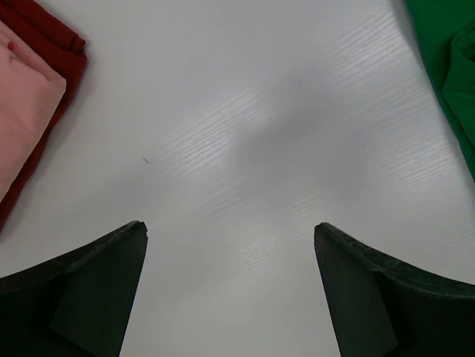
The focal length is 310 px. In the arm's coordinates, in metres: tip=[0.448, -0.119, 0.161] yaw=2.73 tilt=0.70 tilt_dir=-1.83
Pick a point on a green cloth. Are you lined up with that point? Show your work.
Green cloth: pixel (451, 27)
Spot straight below the gripper: (254, 178)
Error right in the image ≈ 0.151 m
Error up in the image ≈ 0.122 m
Image right, in the arm's axes = (cos(yaw), sin(yaw)) = (cos(2.73), sin(2.73)) = (-0.916, 0.400)
Image up, in the arm's axes = (-sin(yaw), cos(yaw)) = (-0.400, -0.916)
Move = error right × image right + error up × image up = 0.151 × (-0.916, 0.400) + 0.122 × (-0.400, -0.916) = (-0.187, -0.051) m
Goal = tip + move = (0.448, -0.119) + (-0.187, -0.051) = (0.261, -0.170) m
Distance to move = √((-0.187)² + (-0.051)²) = 0.194 m
Lined up (within 0.02 m)? 0.194 ≥ 0.02, so no
